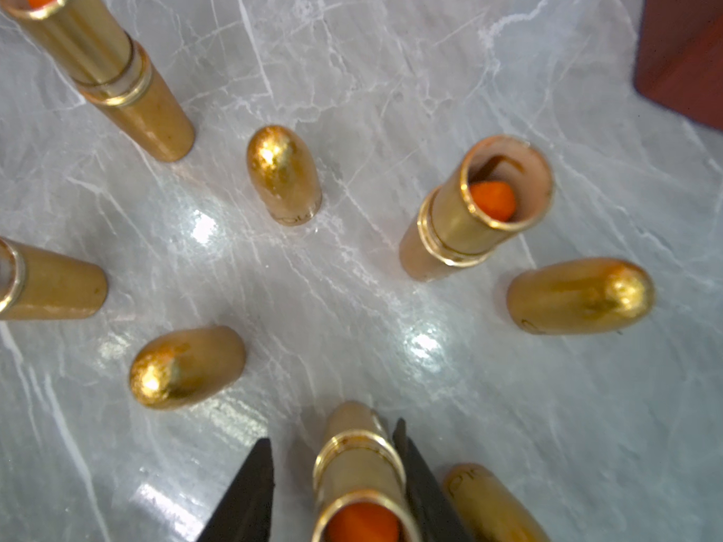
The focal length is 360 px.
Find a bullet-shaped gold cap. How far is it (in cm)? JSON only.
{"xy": [189, 363], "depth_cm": 8.3}
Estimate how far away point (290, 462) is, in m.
0.108
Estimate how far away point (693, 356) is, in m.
0.111
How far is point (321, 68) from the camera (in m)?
0.132
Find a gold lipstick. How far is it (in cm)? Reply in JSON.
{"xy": [69, 22], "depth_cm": 7.4}
